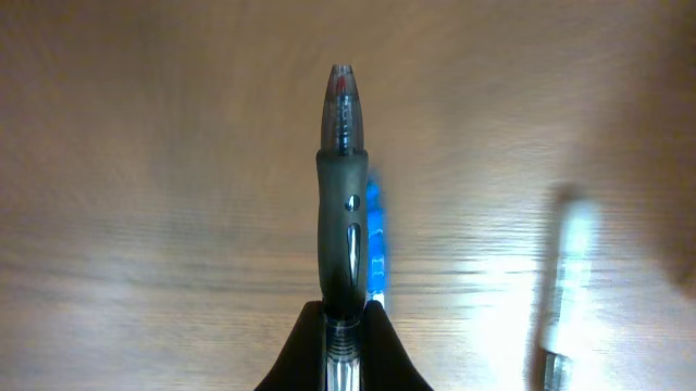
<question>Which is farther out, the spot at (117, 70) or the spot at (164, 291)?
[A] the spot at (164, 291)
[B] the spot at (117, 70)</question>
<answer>[A] the spot at (164, 291)</answer>
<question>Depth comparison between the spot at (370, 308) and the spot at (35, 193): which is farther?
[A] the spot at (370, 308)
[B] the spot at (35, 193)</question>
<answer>[B] the spot at (35, 193)</answer>
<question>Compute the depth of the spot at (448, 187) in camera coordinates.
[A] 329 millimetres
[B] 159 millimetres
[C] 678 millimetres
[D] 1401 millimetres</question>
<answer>[B] 159 millimetres</answer>
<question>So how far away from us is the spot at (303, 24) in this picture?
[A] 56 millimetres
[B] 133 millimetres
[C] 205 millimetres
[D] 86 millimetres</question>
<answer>[B] 133 millimetres</answer>
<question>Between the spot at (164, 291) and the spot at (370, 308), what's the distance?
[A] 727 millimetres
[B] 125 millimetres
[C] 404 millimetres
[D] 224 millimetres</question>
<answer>[B] 125 millimetres</answer>
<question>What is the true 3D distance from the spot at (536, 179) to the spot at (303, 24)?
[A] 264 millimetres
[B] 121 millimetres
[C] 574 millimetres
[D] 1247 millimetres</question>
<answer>[B] 121 millimetres</answer>
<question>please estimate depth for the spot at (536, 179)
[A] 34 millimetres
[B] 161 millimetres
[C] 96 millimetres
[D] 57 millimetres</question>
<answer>[B] 161 millimetres</answer>
